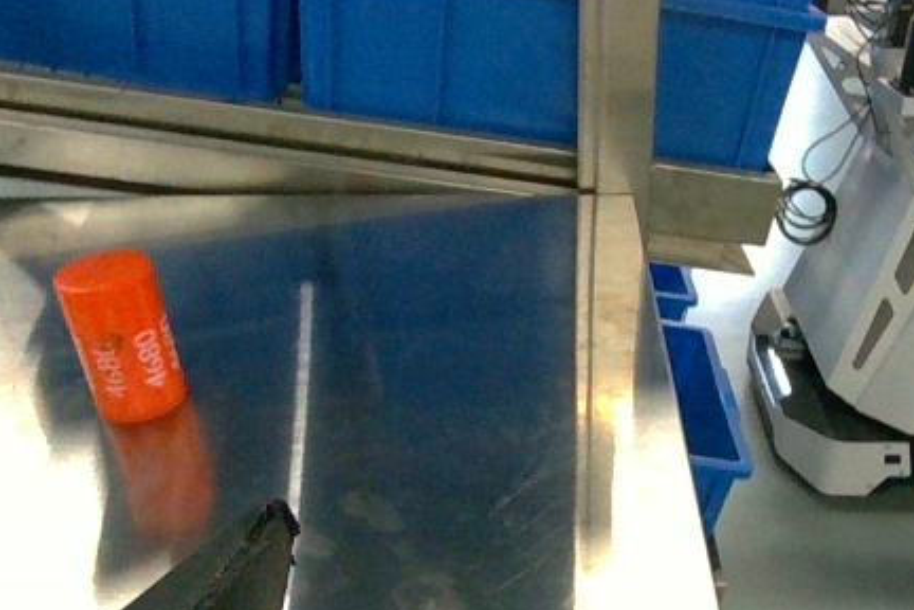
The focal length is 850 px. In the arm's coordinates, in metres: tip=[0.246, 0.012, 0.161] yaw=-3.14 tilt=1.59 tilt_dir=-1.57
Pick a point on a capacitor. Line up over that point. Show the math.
Capacitor: at (123, 337)
Spot straight below the gripper: below the picture
Error right in the picture ≈ -0.233 m
Error up in the picture ≈ 0.298 m
Picture right, in the arm's axes = (cos(yaw), sin(yaw)) = (cos(-3.14), sin(-3.14)) = (-1.000, -0.002)
Picture up, in the arm's axes = (-sin(yaw), cos(yaw)) = (0.002, -1.000)
Move = error right · picture right + error up · picture up = -0.233 · (-1.000, -0.002) + 0.298 · (0.002, -1.000) = (0.234, -0.298) m
Target = tip + move = (0.246, 0.012) + (0.234, -0.298) = (0.480, -0.286) m
Length of the move = √(0.234² + (-0.298)²) = 0.379 m
Lined up before moving (within 0.02 m)? 0.379 ≥ 0.02, so no
